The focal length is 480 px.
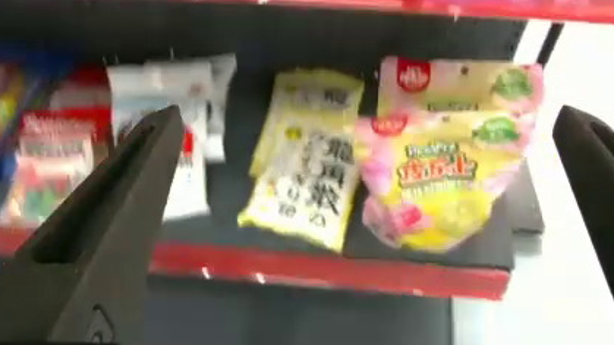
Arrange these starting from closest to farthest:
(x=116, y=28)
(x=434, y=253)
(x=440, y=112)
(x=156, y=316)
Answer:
1. (x=440, y=112)
2. (x=434, y=253)
3. (x=116, y=28)
4. (x=156, y=316)

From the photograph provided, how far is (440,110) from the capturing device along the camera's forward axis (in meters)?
0.460

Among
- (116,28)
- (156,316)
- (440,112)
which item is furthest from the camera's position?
(156,316)

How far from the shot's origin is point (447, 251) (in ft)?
1.930

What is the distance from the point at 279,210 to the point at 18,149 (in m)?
0.361

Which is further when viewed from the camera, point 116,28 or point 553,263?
point 553,263

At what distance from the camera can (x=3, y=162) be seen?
0.681 meters

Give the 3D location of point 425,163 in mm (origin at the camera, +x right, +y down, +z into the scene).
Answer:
(123, -9, 488)

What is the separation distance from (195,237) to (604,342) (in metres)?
0.947

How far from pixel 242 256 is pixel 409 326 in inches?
18.69

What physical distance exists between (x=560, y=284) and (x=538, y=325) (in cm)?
11.4

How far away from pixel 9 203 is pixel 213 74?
1.018 feet

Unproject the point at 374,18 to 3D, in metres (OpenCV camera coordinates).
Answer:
(0.095, -0.213, 0.653)

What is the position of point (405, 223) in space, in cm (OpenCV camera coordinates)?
(11.2, 5.8, 54.2)

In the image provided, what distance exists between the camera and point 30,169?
0.648 m

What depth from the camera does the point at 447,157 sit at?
482 millimetres

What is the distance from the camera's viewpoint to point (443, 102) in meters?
0.478

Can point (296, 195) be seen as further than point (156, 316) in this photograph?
No

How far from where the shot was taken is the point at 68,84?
74.8 cm

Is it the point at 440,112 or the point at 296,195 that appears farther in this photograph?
the point at 296,195

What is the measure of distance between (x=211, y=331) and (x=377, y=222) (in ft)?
1.725

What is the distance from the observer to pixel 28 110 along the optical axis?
71.7cm

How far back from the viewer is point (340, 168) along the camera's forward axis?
636mm
